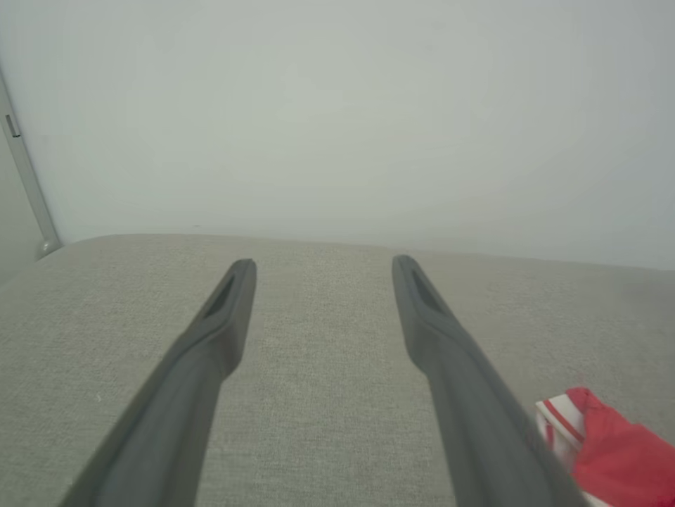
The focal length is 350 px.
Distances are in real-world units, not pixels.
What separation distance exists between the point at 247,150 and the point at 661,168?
0.702 metres

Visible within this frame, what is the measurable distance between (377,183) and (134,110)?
0.411m

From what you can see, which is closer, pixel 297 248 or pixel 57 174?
pixel 297 248

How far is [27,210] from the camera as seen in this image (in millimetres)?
603

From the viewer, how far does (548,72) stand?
19.50 inches

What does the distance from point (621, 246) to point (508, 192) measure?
0.869ft

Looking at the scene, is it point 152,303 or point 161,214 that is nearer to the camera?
point 152,303

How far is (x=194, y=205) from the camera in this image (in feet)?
2.051

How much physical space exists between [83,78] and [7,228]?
11.21 inches

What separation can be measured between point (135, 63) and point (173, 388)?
609mm

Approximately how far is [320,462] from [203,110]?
52.4 cm

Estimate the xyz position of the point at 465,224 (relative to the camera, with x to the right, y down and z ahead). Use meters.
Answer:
(0.231, -0.053, 0.623)

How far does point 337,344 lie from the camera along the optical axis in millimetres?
295

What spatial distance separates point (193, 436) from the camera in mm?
65

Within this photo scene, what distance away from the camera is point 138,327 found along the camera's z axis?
0.991 feet

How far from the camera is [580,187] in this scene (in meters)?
0.581

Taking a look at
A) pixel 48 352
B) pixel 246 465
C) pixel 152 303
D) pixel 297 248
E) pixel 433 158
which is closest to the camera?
pixel 246 465

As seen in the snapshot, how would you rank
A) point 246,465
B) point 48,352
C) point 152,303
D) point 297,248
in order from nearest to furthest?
1. point 246,465
2. point 48,352
3. point 152,303
4. point 297,248

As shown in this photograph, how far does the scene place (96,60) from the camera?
50.7cm

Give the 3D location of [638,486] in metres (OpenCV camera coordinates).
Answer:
(0.159, 0.123, 0.175)

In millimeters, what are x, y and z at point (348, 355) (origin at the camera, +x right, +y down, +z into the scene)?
(9, 83, 285)

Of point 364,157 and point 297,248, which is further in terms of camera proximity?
point 364,157

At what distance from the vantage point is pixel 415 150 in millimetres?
559
